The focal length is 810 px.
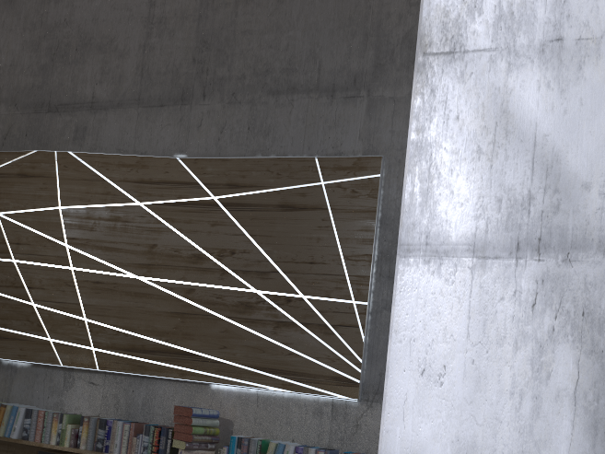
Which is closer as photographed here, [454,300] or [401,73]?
[454,300]

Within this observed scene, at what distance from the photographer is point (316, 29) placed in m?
5.50

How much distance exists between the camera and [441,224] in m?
1.38

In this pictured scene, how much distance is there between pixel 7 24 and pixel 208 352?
10.8 ft

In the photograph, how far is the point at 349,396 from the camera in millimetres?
4829

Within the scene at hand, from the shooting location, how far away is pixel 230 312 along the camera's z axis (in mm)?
5204

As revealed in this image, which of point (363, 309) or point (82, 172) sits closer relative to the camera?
point (363, 309)

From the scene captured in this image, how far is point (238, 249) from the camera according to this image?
209 inches

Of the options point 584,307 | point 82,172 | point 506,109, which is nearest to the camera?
point 584,307

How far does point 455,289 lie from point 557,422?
0.87 ft

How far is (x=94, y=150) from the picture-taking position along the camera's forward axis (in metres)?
5.96

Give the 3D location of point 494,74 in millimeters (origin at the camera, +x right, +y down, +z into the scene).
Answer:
(323, -256, 1410)

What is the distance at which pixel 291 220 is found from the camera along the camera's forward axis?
17.2ft

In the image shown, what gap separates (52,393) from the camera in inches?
222

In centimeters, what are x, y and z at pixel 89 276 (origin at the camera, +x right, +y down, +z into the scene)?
(-147, 34, 551)

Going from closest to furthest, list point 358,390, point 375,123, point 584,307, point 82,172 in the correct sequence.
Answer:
point 584,307
point 358,390
point 375,123
point 82,172

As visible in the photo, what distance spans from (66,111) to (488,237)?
529 centimetres

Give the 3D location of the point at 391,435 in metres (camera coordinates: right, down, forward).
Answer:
(0.15, 0.35, 1.33)

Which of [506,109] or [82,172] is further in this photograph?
[82,172]

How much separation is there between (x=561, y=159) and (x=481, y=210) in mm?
147

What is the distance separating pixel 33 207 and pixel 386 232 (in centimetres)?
250

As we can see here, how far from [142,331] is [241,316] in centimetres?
72

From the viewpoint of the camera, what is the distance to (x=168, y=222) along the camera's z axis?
216 inches
